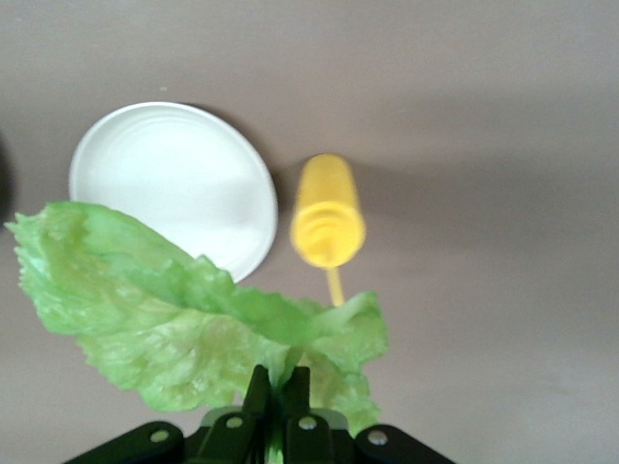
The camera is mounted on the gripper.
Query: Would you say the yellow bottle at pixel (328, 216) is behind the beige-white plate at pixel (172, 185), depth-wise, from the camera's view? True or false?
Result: false
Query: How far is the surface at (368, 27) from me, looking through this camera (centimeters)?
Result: approximately 35.9 centimeters
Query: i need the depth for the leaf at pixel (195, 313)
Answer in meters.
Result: approximately 0.157 meters
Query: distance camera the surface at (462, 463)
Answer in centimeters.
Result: approximately 58.6 centimeters
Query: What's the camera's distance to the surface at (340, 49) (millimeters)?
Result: approximately 368 millimeters
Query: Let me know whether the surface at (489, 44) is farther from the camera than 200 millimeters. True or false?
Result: true
